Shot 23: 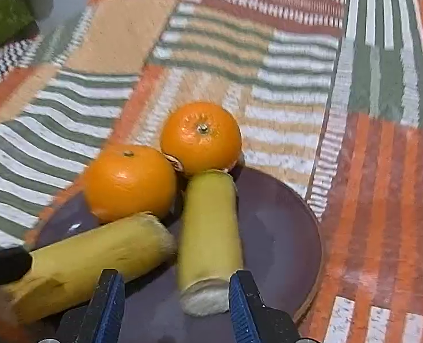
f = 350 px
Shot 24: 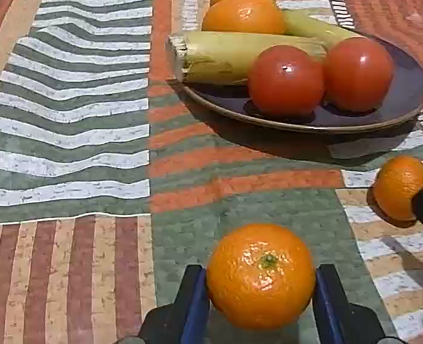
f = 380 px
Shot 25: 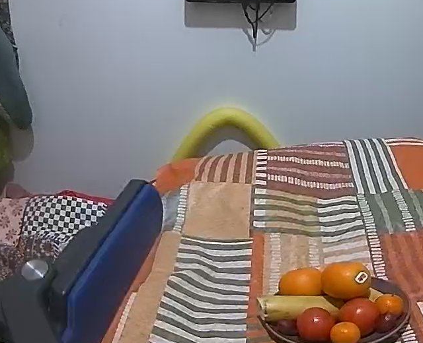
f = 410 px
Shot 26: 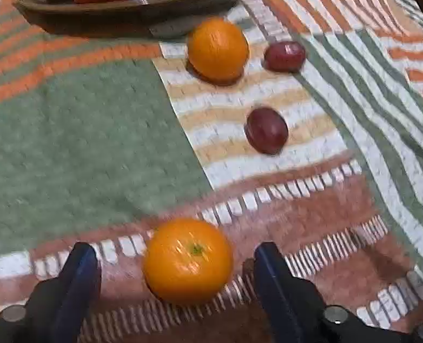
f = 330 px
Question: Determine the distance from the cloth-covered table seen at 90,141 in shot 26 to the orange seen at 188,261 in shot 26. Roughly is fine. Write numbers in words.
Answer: Nine centimetres.

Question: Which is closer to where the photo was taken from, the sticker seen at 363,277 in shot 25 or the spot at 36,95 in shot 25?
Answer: The sticker seen at 363,277 in shot 25.

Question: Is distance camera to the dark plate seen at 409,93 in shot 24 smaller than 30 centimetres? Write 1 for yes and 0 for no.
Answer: 1

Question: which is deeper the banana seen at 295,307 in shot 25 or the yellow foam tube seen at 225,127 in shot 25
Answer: The yellow foam tube.

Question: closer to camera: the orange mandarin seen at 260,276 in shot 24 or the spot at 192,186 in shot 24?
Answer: The orange mandarin seen at 260,276 in shot 24.

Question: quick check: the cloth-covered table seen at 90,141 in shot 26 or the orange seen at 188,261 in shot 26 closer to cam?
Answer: The orange.

